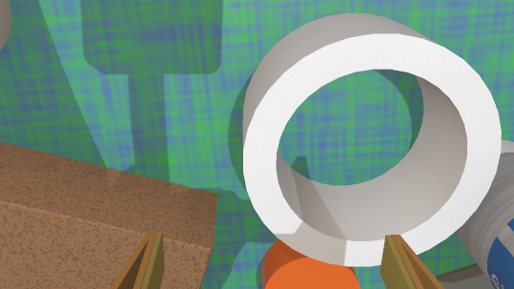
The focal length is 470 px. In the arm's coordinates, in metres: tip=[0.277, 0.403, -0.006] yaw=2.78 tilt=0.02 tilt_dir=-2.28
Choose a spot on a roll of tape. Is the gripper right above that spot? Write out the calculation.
Roll of tape: pixel (397, 196)
Where the gripper would land: (265, 167)
Gap right in the image ≈ 0.065 m
Gap up in the image ≈ -0.027 m
Image right, in the arm's axes = (cos(yaw), sin(yaw)) = (cos(2.78), sin(2.78)) = (-0.935, 0.354)
Image up, in the arm's axes = (-sin(yaw), cos(yaw)) = (-0.354, -0.935)
Move = gap right · image right + gap up · image up = 0.065 · (-0.935, 0.354) + (-0.027) · (-0.354, -0.935) = (-0.051, 0.048) m
Goal = tip + move = (0.277, 0.403) + (-0.051, 0.048) = (0.226, 0.451) m
Distance to move = √((-0.051)² + 0.048²) = 0.070 m
Lined up (within 0.02 m)? 0.070 ≥ 0.02, so no
